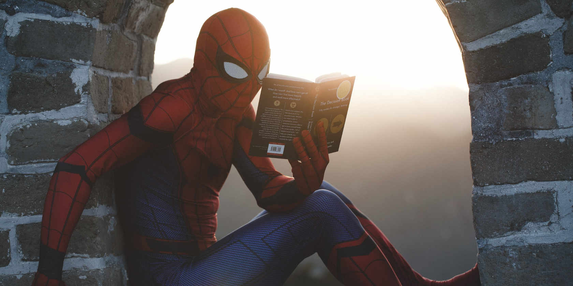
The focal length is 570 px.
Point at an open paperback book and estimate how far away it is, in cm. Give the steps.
Position in the image: (299, 112)
Endpoints: (251, 139), (353, 85)
Apparent size = sqrt((353 - 251)**2 + (139 - 85)**2) = 115 px
Actual size ~ 24.6 cm
Distance from the camera = focal length * actual size / apparent size = 570 * 24.6 / 115 = 121.9 cm
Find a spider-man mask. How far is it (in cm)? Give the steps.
Position in the image: (230, 62)
Endpoints: (218, 115), (240, 9)
Apparent size = sqrt((240 - 218)**2 + (115 - 9)**2) = 108 px
Actual size ~ 23.5 cm
Distance from the camera = focal length * actual size / apparent size = 570 * 23.5 / 108 = 124.0 cm
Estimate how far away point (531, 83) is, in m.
1.171
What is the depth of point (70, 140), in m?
1.215
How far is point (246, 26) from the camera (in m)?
1.227
